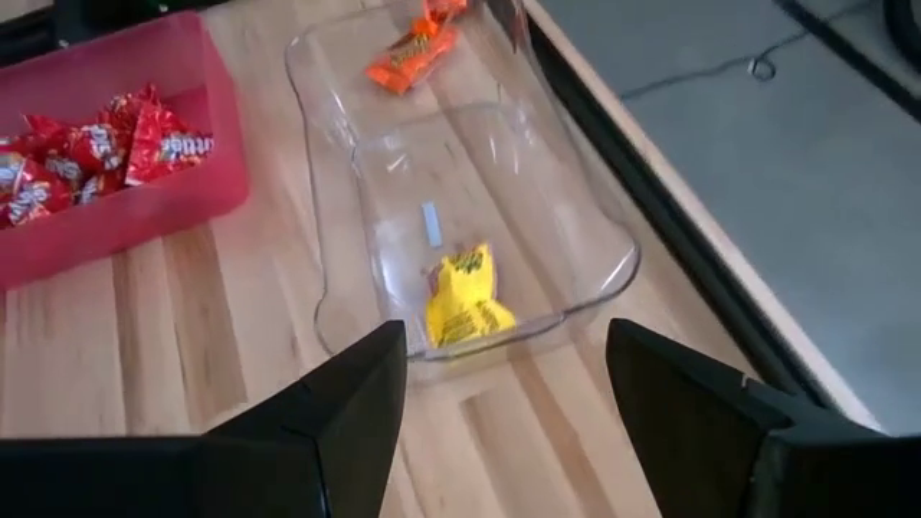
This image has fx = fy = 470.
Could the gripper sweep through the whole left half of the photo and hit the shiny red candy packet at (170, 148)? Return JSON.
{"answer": "yes"}
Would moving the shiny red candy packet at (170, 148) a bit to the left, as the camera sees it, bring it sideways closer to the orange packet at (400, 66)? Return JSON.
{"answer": "no"}
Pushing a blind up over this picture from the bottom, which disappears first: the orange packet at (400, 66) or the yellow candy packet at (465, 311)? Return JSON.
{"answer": "the yellow candy packet"}
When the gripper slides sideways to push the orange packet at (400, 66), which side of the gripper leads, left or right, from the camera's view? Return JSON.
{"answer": "left"}
